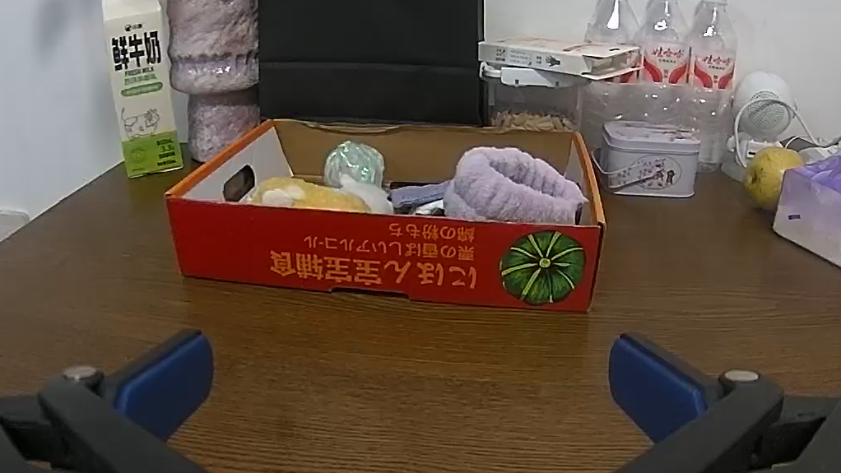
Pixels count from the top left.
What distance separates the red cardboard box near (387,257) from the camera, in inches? ~17.1 in.
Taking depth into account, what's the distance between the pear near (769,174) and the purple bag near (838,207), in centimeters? ~10.1 cm.
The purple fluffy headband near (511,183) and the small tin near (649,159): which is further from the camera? The small tin.
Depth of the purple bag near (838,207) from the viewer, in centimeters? ~46.6 cm.
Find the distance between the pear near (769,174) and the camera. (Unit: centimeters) ~55.9 cm.
